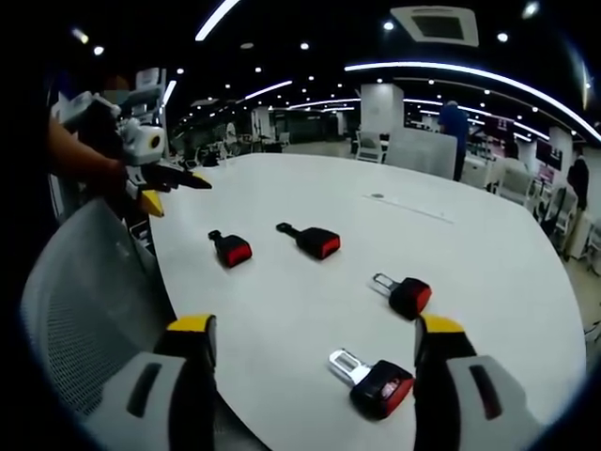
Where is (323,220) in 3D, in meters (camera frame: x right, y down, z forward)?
(0.039, -0.025, 0.458)

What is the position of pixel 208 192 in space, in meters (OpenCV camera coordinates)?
(-0.405, -0.160, 0.735)

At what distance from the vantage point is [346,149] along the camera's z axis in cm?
519.1

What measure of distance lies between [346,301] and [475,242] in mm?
369

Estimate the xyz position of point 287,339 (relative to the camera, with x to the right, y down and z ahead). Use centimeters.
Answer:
(-2.1, 12.1, 19.8)

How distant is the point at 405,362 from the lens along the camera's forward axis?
0.518 ft

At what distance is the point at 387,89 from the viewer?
3721mm

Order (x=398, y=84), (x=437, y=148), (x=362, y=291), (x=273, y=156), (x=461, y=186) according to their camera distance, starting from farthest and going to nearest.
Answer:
(x=398, y=84) > (x=273, y=156) > (x=437, y=148) > (x=461, y=186) > (x=362, y=291)

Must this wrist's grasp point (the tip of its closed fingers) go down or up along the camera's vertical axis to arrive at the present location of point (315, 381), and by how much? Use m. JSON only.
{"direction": "down", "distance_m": 0.084}

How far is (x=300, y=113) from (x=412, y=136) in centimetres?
547.9

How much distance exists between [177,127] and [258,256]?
6.138m

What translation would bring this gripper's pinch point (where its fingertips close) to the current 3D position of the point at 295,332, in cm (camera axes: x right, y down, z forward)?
(-1.7, 5.4, 8.2)

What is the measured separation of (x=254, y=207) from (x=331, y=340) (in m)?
0.440

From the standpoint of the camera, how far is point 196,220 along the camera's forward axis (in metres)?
0.493

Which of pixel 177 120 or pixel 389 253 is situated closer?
pixel 389 253

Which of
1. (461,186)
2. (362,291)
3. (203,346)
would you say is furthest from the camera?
(461,186)

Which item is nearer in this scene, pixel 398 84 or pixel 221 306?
pixel 221 306

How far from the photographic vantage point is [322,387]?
146 millimetres

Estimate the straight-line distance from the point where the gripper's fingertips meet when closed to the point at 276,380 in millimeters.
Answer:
95

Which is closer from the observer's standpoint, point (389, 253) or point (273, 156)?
point (389, 253)

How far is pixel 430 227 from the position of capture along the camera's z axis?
1.353 ft

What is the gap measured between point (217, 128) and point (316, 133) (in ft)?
9.992

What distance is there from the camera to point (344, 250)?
349 mm

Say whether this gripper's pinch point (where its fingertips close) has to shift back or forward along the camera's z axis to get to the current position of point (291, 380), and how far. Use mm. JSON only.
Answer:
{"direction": "forward", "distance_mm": 28}

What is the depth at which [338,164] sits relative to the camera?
105.1 centimetres

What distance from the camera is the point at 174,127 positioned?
164.44 inches

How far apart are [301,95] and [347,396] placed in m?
6.666
